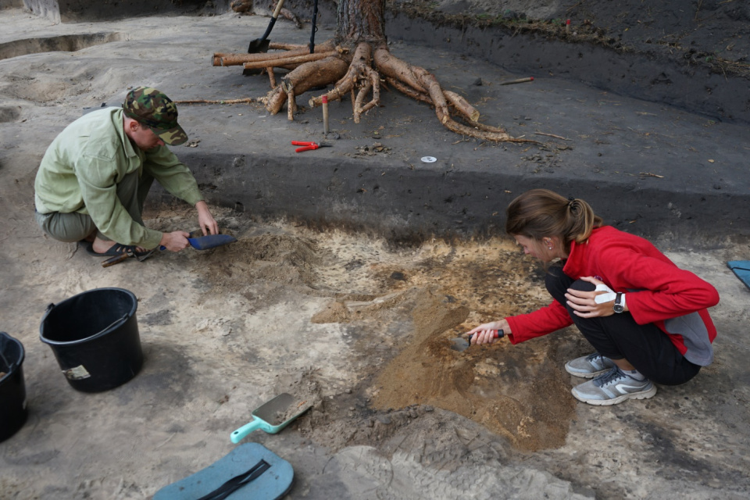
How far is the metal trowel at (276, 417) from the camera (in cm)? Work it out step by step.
Opposite edges: (233, 443), (302, 398)
Actual size across the line of sight ~ 31.6 cm
Size in the image = sqrt((302 - 233)**2 + (443 - 398)**2) = 82 px
Focal length ~ 530 px
Distance from the camera = focal length * actual size / size in the image = 530 * 31.6 / 82 = 204.2 cm
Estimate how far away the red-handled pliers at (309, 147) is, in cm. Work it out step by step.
Opposite edges: (292, 145), (332, 145)
Actual size across the line of sight ~ 28.8 cm
Size in the image = 332 - 292 = 40 px
Distance from the camera = focal length * actual size / size in the image = 530 * 28.8 / 40 = 381.6 cm
